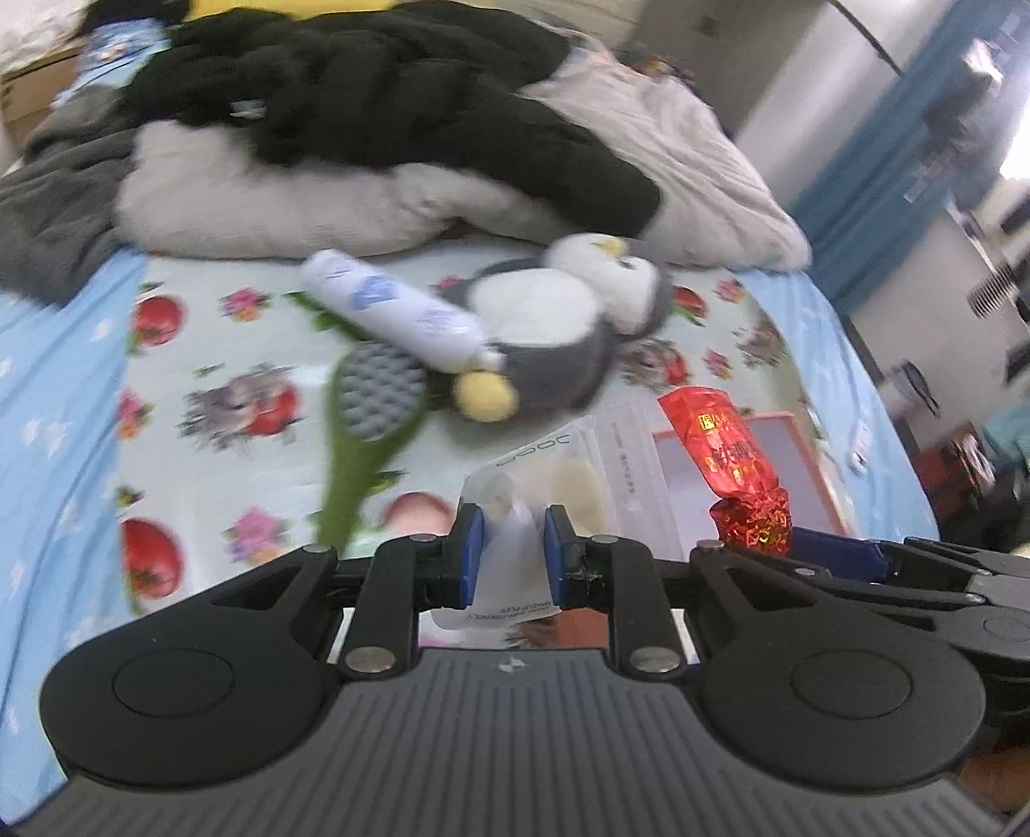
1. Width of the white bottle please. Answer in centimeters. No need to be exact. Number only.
6
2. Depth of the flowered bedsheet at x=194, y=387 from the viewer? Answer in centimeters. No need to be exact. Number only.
41
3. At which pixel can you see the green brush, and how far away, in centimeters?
x=367, y=419, 42 cm
